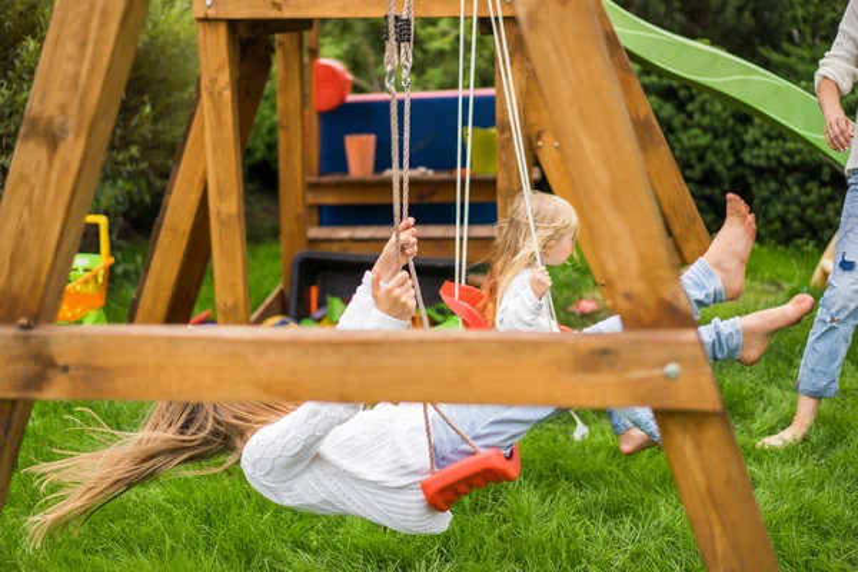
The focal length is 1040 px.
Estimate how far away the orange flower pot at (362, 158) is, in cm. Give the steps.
Opposite edges: (360, 133), (360, 177)
Actual size: about 24.2 cm
Size in pixels = 177 - 133 = 44 px
Distance = focal length * actual size / size in pixels = 1040 * 24.2 / 44 = 572.0 cm
